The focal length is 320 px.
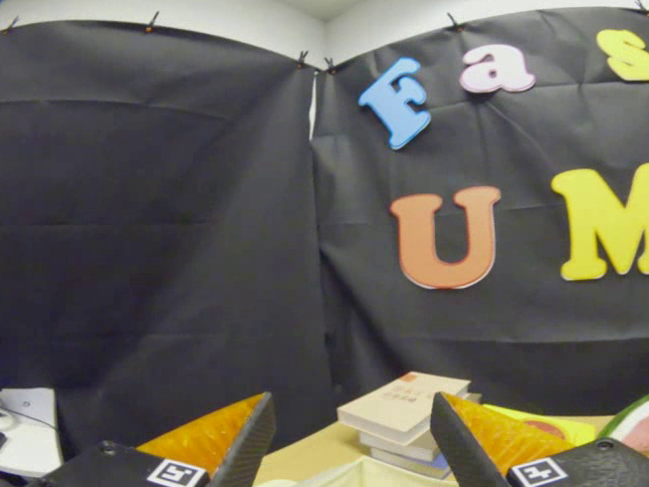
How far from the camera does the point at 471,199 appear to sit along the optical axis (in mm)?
827

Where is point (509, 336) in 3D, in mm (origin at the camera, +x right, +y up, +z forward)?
(473, -276, 699)

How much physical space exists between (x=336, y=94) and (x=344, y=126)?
8.20 inches

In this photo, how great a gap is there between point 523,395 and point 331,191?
963 mm

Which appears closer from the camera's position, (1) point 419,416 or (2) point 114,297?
(1) point 419,416

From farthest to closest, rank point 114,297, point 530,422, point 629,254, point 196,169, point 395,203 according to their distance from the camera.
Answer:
1. point 395,203
2. point 196,169
3. point 114,297
4. point 629,254
5. point 530,422

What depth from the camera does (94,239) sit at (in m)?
0.677

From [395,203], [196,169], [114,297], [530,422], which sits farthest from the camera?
[395,203]

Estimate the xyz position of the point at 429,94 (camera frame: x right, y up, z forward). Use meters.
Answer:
(0.334, 0.579, 0.923)

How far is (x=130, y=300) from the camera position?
744mm

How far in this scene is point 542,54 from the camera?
24.97 inches

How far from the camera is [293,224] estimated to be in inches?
42.24

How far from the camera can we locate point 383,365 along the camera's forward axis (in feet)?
3.160

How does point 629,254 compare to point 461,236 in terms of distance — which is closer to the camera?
point 629,254

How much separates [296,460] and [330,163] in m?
1.050

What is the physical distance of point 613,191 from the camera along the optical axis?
53.8cm

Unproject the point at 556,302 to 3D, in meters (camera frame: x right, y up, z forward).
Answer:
(0.570, -0.165, 0.628)

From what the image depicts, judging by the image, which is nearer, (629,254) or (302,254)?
(629,254)

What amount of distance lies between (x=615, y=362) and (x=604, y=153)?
61.4 centimetres

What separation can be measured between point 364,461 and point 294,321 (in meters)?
0.723

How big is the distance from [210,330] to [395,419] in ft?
1.948

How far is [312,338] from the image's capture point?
104.5 cm

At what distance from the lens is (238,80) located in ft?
3.170
